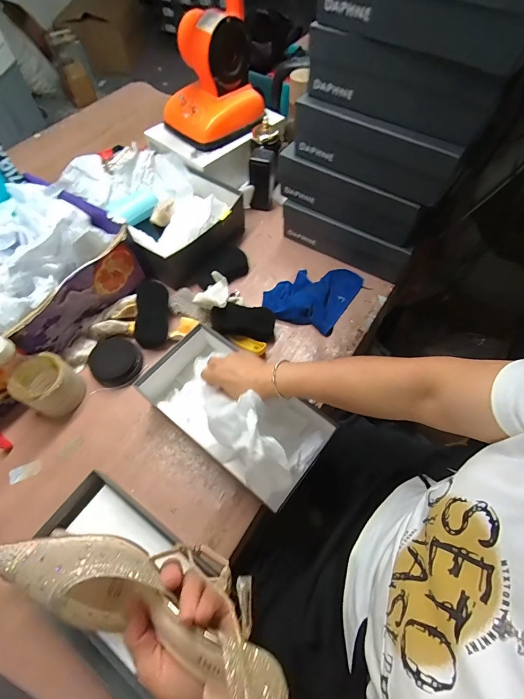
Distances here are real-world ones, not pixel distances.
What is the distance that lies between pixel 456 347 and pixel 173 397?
899mm

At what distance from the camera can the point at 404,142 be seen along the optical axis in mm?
532

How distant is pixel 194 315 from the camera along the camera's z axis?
0.677 metres

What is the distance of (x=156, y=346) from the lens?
0.668 metres

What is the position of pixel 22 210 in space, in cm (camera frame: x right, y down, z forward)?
(-45.2, -26.1, 64.0)

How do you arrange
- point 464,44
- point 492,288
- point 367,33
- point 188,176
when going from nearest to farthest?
1. point 464,44
2. point 367,33
3. point 188,176
4. point 492,288

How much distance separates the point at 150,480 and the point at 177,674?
1.035 ft

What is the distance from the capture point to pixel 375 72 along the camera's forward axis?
1.706 feet

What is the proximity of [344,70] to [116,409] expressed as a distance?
679 mm

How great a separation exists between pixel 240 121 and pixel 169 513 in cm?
84.0

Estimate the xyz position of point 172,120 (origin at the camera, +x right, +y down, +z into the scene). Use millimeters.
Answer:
(-211, -538, 798)

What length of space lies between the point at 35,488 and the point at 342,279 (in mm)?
697

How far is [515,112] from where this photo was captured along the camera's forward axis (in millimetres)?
660

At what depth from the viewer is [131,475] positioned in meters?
0.554

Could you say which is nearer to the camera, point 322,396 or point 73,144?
point 322,396

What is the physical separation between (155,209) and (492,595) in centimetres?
80.8

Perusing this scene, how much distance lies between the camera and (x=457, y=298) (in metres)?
1.023

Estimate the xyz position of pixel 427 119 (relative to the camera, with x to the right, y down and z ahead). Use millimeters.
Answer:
(285, -396, 577)

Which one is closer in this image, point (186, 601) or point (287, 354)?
point (186, 601)

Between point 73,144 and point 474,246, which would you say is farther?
point 73,144

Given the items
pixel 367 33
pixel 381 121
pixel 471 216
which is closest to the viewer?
pixel 367 33

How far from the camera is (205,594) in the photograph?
0.269 meters

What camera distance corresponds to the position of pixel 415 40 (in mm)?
442
